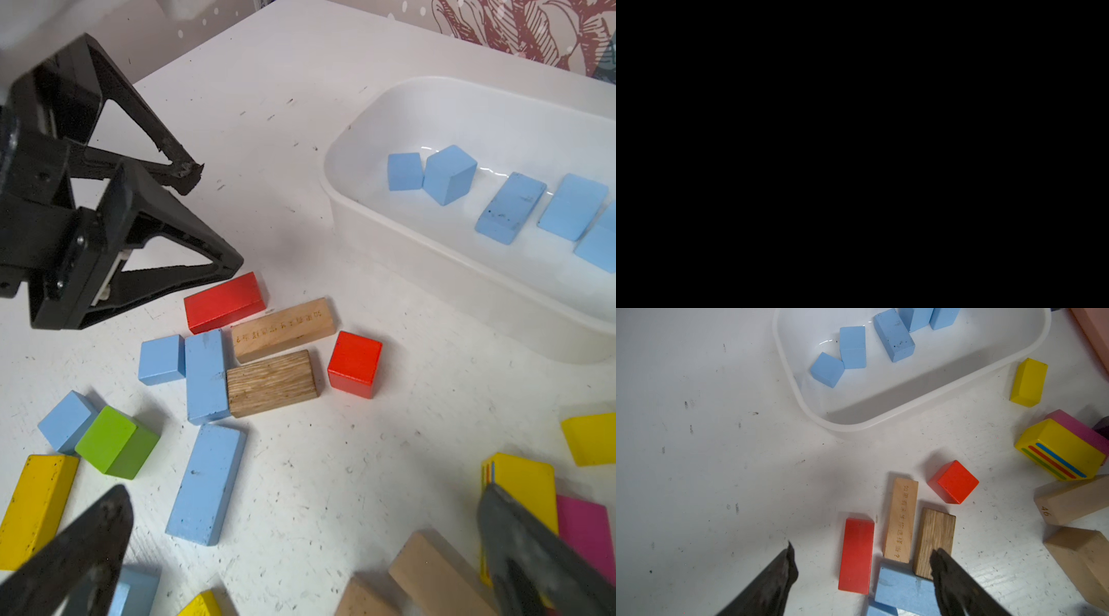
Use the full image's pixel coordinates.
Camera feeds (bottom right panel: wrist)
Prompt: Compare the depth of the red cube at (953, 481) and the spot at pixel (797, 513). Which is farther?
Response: The spot at pixel (797, 513).

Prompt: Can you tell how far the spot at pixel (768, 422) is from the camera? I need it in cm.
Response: 21.7 centimetres.

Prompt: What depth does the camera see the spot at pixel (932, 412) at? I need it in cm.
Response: 21.0 centimetres.

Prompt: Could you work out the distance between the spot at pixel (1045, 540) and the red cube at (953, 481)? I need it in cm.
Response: 11.7 centimetres.

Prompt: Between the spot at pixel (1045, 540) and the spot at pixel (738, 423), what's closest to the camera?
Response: The spot at pixel (1045, 540).

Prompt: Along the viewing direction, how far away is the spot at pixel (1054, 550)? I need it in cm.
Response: 16.8 centimetres.

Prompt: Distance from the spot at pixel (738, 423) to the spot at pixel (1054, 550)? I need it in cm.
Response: 36.9 centimetres.

